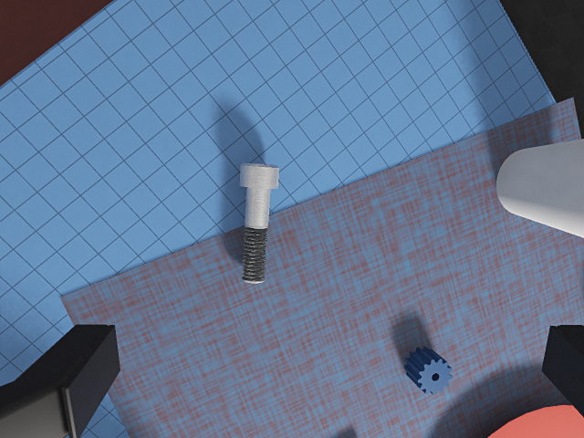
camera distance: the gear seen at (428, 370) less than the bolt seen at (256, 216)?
No

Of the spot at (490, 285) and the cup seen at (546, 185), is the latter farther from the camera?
No

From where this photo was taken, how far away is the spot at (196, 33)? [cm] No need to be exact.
27 cm

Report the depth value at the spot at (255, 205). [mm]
275 mm

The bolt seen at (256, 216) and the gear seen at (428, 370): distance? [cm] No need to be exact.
17 cm

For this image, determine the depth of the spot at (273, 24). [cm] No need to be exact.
28 cm

